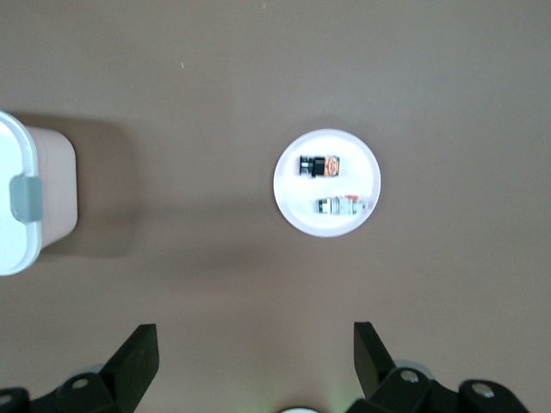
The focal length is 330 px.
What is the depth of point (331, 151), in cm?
57.9
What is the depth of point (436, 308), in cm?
62.3
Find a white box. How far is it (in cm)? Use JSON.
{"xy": [27, 202], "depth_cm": 45.8}
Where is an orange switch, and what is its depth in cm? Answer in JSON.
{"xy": [321, 165], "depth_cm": 58.1}
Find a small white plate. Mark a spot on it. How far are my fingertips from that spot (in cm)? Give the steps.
Where the fingertips would meet: at (255, 329), depth ≈ 16.4 cm
Small white plate: at (293, 202), depth ≈ 59.7 cm
Ahead = object depth − fingertip depth = 59.7 − 16.4 = 43.3 cm
Right of the fingertips ≈ 3.9 cm
Down from the fingertips ≈ -6.9 cm
Straight-line distance = √(ahead² + right² + down²) = √(43.3² + 3.9² + (-6.9)²) = 44.0 cm
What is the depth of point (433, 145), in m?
0.572
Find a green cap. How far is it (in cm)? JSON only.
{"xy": [340, 206], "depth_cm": 56.2}
